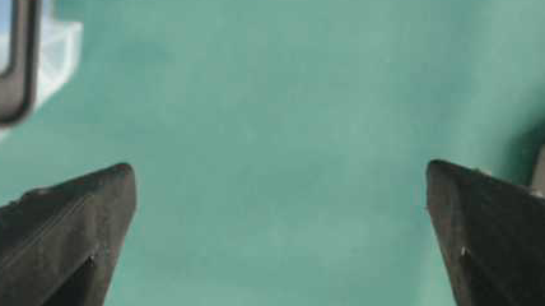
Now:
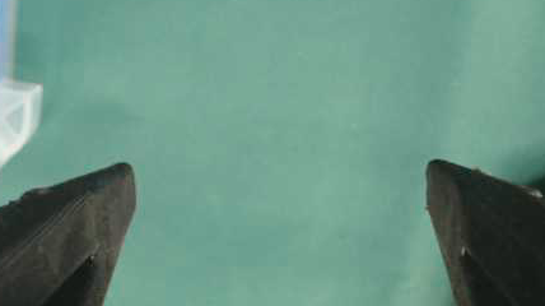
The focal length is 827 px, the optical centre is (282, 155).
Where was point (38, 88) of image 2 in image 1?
[79, 27]
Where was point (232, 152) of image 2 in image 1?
[266, 87]
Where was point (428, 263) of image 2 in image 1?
hidden
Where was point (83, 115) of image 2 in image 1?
[120, 53]
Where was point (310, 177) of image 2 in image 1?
[343, 110]
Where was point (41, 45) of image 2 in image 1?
out of view
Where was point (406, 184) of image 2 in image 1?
[438, 114]
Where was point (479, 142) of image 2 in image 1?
[509, 70]
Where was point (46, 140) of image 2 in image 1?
[84, 80]
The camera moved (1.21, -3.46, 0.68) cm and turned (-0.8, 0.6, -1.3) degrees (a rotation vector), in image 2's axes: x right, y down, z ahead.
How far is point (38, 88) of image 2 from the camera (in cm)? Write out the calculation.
Match in image 1: (79, 27)
Lens distortion: small
Without the rotation = (79, 27) rotated by (0.8, -0.6, 1.3) degrees = (72, 10)
Parallax in y = 10 − 88 = -78 px
Pixels from centre = 10 − 155 = -145 px
Depth = (focal length × move down − pixels from centre × move ahead) / parallax = (827 × (-3.46) − (-145) × 0.68) / (-78) = (-2861.42 − (-98.6)) / (-78) = -2762.82 / (-78) = 35.4 cm
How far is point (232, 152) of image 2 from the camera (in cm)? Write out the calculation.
Match in image 1: (266, 87)
Lens distortion: small
Without the rotation = (266, 87) rotated by (0.8, -0.6, 1.3) degrees = (259, 75)
Parallax in y = 75 − 152 = -77 px
Pixels from centre = 75 − 155 = -80 px
Depth = (focal length × move down − pixels from centre × move ahead) / parallax = (827 × (-3.46) − (-80) × 0.68) / (-77) = (-2861.42 − (-54.4)) / (-77) = -2807.02 / (-77) = 36.5 cm
